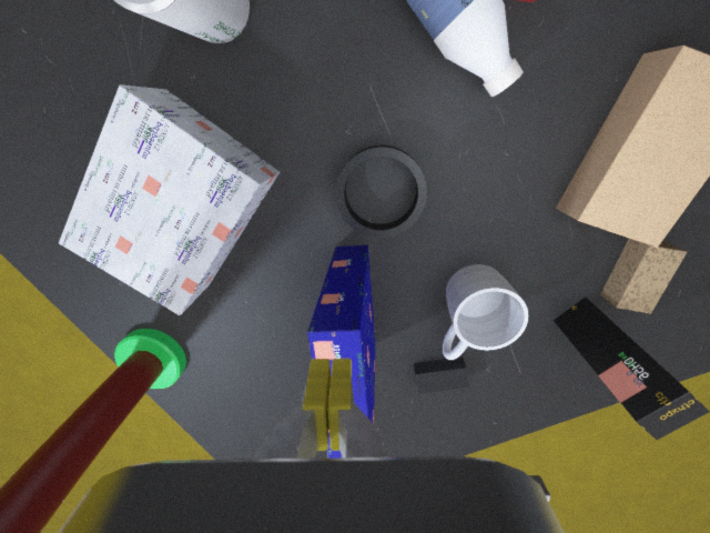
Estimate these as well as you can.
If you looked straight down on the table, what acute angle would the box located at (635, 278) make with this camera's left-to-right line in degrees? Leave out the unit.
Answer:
81
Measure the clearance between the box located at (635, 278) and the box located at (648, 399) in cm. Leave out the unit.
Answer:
1.3
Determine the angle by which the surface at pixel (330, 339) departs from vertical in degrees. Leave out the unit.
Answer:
90
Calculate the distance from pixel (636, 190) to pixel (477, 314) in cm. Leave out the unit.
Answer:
19.8
